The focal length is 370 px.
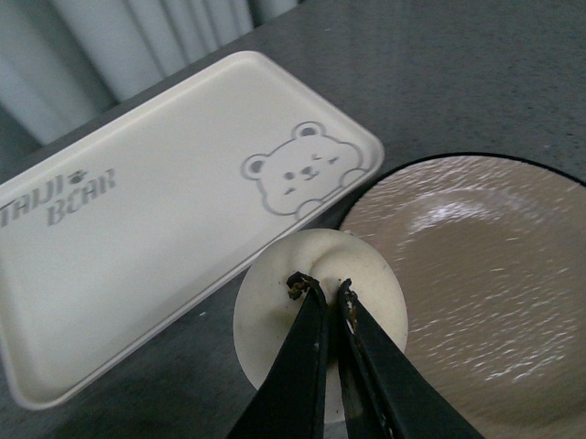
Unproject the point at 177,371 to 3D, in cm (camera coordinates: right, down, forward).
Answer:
(-8.8, 11.1, 27.5)

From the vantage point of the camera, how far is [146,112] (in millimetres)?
454

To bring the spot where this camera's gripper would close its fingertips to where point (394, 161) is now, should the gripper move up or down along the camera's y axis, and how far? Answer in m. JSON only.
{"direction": "up", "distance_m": 0.084}

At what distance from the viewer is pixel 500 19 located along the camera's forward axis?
0.458 metres

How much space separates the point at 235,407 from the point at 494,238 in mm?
229

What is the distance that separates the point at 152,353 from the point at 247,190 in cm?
17.1

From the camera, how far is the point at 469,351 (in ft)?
0.788

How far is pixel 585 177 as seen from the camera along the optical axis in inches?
12.66

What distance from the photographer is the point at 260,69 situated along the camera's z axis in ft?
1.553

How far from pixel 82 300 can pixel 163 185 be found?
0.136m

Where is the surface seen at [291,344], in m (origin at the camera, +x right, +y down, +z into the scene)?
(0.000, 0.025, 0.075)

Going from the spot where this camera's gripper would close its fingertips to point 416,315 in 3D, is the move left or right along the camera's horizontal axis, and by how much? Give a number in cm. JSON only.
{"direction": "right", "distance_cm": 7.7}

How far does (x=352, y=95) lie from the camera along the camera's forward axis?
423 mm

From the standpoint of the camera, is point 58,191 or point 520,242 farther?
point 58,191

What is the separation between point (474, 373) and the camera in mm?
232

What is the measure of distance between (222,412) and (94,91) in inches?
16.22

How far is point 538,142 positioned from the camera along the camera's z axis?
1.142 feet

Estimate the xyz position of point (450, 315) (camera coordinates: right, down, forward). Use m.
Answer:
(0.110, 0.063, 0.253)

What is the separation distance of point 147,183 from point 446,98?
1.105 ft

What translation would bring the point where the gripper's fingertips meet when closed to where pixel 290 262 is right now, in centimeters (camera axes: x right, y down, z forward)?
(-1.0, -1.0, 0.7)

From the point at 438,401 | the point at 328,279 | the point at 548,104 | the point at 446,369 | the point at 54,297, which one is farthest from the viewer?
the point at 548,104

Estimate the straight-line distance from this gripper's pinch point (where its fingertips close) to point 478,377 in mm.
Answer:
186

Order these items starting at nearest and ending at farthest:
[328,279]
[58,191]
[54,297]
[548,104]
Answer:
[328,279] → [54,297] → [548,104] → [58,191]

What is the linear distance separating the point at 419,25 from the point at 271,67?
20.5 cm

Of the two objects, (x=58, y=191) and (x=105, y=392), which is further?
(x=58, y=191)

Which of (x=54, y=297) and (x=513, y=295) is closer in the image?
(x=513, y=295)

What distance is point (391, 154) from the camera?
36.8 cm
